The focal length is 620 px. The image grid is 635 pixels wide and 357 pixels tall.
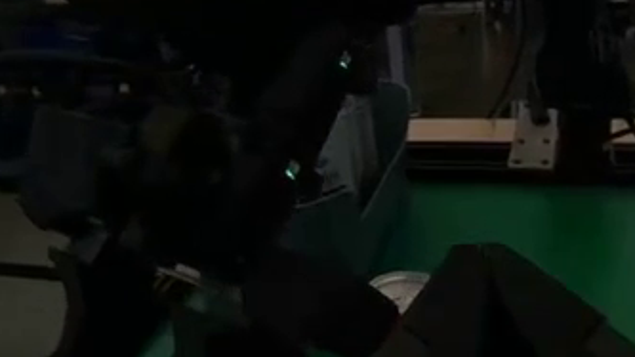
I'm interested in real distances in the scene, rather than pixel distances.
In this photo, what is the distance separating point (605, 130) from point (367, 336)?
501 millimetres

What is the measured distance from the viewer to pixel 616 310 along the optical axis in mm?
467

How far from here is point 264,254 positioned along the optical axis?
234 millimetres

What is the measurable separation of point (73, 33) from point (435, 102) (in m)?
1.778

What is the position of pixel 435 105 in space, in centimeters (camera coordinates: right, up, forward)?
(55.8, 34.0, 284.4)

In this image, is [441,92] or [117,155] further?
[441,92]

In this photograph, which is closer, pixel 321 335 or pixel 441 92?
pixel 321 335

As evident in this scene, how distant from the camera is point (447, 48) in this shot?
3.578 metres

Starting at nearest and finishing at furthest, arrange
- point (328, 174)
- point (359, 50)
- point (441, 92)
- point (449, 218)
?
point (359, 50) → point (328, 174) → point (449, 218) → point (441, 92)

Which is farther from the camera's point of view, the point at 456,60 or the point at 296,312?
the point at 456,60

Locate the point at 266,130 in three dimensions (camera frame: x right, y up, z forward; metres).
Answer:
(-0.020, 0.020, 0.264)

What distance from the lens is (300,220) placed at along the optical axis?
480 millimetres

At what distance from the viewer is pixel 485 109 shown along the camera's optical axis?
272.4 cm

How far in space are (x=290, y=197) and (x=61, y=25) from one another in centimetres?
324.9

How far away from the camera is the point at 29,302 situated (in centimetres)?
219.3

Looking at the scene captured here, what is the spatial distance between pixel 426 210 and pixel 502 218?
0.082 metres

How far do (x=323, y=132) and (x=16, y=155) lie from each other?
301.2 centimetres

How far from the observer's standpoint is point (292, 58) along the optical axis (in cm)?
27.5

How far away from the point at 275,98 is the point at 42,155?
89 millimetres

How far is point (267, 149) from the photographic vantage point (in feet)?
0.861

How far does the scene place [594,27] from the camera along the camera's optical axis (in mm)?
544

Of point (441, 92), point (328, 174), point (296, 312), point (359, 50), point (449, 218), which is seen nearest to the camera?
point (296, 312)

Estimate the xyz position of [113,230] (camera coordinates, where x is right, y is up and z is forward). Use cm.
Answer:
(-8.3, -2.1, 27.2)
